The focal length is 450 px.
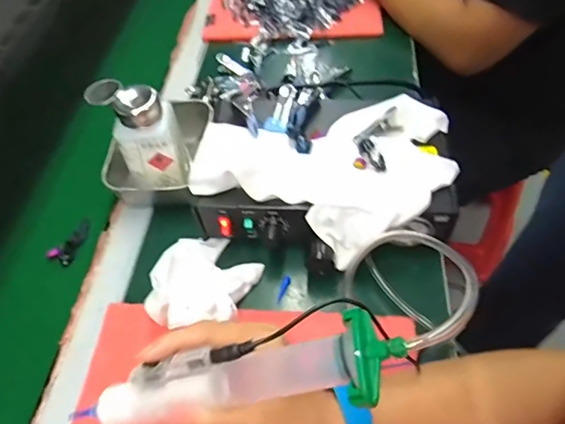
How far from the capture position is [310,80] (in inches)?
22.13

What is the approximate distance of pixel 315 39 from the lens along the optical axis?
2.157 ft

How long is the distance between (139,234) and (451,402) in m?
0.326

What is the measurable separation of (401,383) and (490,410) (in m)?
0.064

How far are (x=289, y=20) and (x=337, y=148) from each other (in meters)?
0.325

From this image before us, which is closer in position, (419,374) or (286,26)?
(419,374)

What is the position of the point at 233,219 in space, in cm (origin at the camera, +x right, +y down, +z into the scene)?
(-4.6, 0.7, 42.7)

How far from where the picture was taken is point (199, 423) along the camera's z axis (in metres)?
0.239

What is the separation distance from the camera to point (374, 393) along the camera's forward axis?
215mm

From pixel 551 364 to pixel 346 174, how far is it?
21.8 cm

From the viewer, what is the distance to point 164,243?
1.501 feet

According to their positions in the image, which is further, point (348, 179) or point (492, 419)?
point (348, 179)

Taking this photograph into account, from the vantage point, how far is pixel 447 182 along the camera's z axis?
1.328 feet

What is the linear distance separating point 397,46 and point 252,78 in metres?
0.213

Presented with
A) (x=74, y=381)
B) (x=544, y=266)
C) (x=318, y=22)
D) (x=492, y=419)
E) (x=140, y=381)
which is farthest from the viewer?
(x=318, y=22)

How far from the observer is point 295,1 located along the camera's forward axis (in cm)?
68.4

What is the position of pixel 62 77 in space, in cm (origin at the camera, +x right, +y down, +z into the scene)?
(-36.0, -22.0, 74.7)

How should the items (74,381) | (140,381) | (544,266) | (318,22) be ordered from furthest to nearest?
1. (318,22)
2. (544,266)
3. (74,381)
4. (140,381)

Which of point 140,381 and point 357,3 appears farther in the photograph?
point 357,3

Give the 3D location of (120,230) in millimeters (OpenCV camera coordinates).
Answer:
(-170, 19, 477)

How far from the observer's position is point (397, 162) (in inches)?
16.33

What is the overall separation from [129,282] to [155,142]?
135 millimetres

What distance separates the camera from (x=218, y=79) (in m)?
0.605
